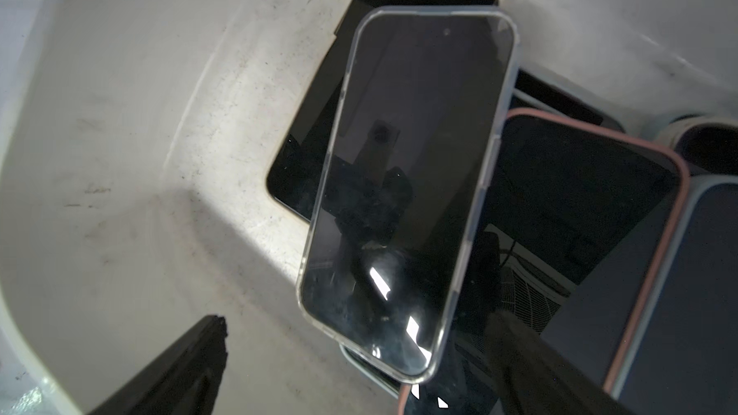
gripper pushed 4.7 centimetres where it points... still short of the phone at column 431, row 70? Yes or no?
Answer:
yes
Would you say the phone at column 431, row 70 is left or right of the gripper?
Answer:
Right, I think.
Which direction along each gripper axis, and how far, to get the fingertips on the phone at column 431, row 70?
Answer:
Go 3.7 centimetres right, 6.9 centimetres up and 8.3 centimetres forward.
